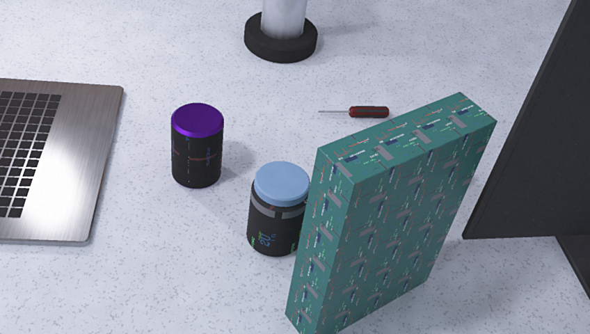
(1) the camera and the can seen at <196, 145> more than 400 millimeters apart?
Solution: Yep
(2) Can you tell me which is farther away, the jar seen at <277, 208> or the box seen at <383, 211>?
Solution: jar
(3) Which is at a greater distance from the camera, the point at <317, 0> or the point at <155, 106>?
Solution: point at <317, 0>
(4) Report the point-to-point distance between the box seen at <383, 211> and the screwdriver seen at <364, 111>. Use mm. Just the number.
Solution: 469
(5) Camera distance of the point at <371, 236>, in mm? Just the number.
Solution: 681
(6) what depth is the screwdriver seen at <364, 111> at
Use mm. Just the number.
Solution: 1103
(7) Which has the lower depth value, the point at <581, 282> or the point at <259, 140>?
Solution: point at <581, 282>
